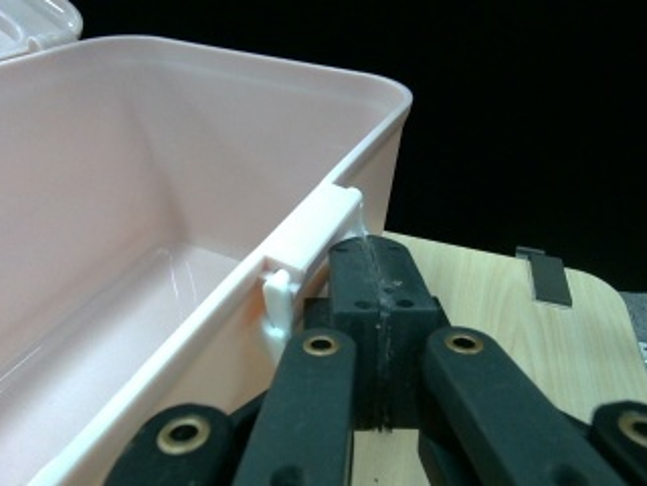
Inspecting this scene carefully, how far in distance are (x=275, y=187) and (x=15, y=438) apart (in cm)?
16.9

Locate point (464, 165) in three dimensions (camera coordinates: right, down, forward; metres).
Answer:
(0.309, -0.172, 0.961)

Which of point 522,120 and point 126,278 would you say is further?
point 522,120

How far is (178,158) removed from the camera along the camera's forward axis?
263 millimetres

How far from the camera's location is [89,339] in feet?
0.749

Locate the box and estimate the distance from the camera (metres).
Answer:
[106,165], 0.243 metres

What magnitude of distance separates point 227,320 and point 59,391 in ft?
0.569

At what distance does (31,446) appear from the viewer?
0.607 feet

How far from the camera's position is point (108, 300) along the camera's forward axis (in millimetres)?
249

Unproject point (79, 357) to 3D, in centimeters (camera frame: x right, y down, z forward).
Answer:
(-12.2, 5.7, 22.0)

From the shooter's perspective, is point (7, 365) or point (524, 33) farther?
point (524, 33)

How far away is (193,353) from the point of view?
0.074 meters

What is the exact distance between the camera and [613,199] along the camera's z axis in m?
0.943

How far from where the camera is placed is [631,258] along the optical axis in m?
1.021

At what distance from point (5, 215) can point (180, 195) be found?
9.8cm

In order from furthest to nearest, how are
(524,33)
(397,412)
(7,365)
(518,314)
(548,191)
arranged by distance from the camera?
1. (548,191)
2. (524,33)
3. (518,314)
4. (7,365)
5. (397,412)

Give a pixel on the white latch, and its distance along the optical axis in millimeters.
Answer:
(306,248), 89 millimeters

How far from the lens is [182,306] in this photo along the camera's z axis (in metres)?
0.250

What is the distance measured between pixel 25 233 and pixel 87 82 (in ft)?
0.272
